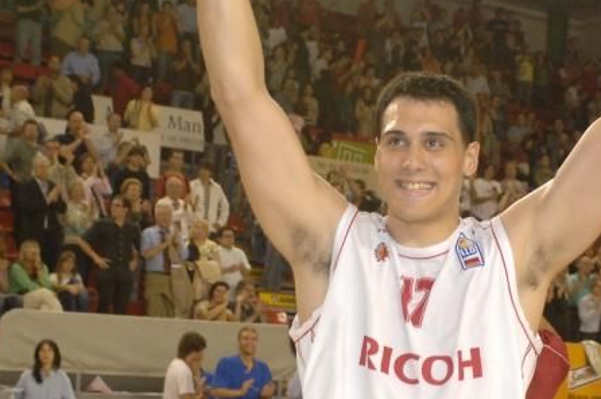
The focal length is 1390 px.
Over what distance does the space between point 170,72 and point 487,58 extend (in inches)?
355

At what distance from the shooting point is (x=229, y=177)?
2021cm

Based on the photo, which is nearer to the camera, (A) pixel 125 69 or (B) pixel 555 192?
(B) pixel 555 192

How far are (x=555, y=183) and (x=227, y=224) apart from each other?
15599mm

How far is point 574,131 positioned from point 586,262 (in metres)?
8.43

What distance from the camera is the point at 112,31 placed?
21.3 metres

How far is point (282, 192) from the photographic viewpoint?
3151 millimetres

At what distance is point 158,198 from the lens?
1741cm

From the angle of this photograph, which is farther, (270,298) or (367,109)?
(367,109)

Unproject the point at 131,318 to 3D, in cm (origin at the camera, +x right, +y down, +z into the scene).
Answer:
(-181, 128, 1489)

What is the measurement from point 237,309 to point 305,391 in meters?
13.3

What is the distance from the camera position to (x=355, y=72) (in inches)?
950

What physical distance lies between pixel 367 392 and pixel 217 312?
1297 centimetres

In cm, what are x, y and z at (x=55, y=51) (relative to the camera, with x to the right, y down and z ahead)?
(-367, -221, 2128)

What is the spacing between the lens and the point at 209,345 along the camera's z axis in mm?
15201

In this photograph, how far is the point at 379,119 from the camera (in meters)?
3.36

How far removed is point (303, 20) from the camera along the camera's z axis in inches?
1008

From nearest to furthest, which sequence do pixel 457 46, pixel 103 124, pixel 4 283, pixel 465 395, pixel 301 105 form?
1. pixel 465 395
2. pixel 4 283
3. pixel 103 124
4. pixel 301 105
5. pixel 457 46

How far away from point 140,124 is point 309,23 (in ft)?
22.8

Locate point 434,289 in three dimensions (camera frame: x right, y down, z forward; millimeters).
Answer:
(300, 200, 3089)

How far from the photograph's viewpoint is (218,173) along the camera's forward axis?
20.3 meters

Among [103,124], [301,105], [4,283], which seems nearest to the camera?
[4,283]

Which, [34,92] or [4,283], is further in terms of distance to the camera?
[34,92]
